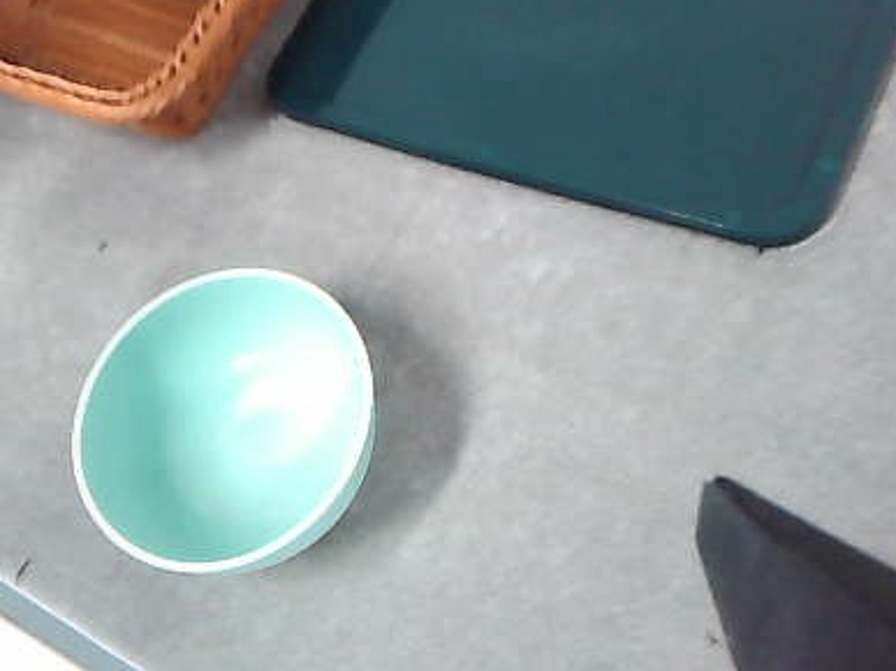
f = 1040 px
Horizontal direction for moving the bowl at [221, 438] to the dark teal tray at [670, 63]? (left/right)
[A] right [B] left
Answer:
[A]
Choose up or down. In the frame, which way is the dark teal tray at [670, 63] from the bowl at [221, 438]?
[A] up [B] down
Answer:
[A]
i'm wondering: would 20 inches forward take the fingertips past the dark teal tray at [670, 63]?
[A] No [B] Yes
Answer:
[B]
